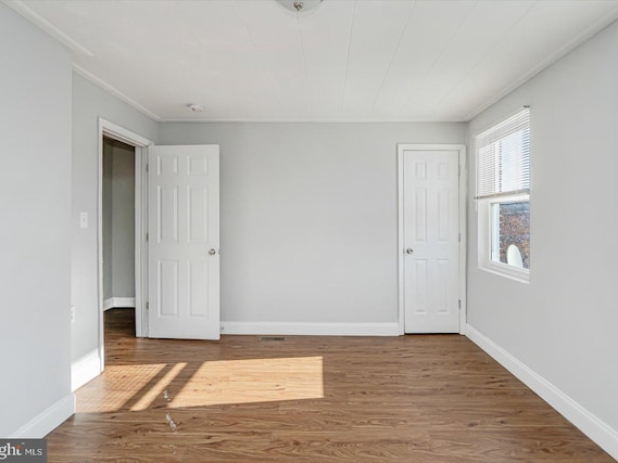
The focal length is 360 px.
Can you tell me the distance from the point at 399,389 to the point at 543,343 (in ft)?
3.60

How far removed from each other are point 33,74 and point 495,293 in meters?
3.80

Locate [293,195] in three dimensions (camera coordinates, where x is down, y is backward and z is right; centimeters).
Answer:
(-40, -400, -17)

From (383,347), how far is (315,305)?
2.87ft

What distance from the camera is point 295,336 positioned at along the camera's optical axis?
3.95 meters

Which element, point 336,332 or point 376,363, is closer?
point 376,363

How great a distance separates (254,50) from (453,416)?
8.90 ft

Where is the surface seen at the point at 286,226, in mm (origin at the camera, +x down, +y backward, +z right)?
(-60, -4017, -251)

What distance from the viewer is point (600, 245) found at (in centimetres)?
202

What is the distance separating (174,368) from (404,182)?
9.62ft

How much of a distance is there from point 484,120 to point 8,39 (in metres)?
3.67

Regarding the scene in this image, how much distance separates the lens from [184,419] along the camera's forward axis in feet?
7.57

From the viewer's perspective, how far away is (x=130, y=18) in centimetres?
202

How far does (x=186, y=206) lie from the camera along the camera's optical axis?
3.85 metres

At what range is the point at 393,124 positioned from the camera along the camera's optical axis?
395cm

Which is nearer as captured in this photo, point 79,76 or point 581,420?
point 581,420

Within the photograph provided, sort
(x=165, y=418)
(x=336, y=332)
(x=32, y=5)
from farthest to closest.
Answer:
(x=336, y=332)
(x=165, y=418)
(x=32, y=5)

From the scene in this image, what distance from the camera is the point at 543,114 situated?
2.54 meters

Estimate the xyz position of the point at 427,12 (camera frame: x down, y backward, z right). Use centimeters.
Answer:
(-118, -191, 64)

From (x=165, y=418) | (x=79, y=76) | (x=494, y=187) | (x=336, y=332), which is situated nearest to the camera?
(x=165, y=418)

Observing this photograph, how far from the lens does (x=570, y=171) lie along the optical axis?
2259 mm

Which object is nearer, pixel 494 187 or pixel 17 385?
pixel 17 385

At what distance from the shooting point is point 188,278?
386 cm
